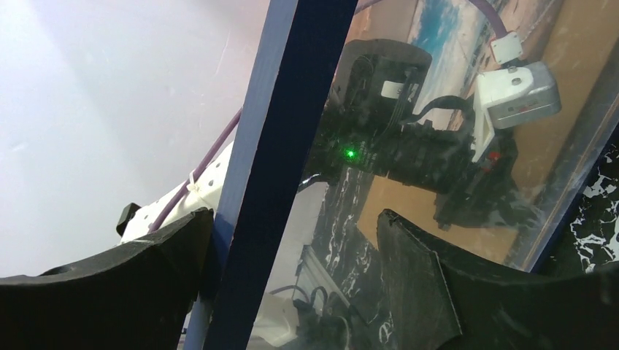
Q: Taking pixel (543,215) as the reference, how far behind it is pixel (163,21) in depth, in cm?
A: 33.2 centimeters
Q: Compare the depth of pixel (38,196) and pixel (386,132). Which is farther?
A: pixel (38,196)
Q: Does the gap between the lens and pixel (125,49) exceed 100 centimeters?
A: nope
